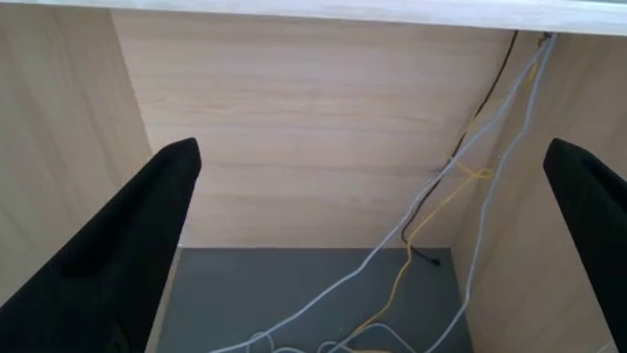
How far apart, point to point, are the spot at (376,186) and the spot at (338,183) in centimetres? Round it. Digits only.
8
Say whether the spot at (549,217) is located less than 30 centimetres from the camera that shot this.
nope
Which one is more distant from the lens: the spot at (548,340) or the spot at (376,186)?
spot at (376,186)
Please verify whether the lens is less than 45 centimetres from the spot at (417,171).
nope
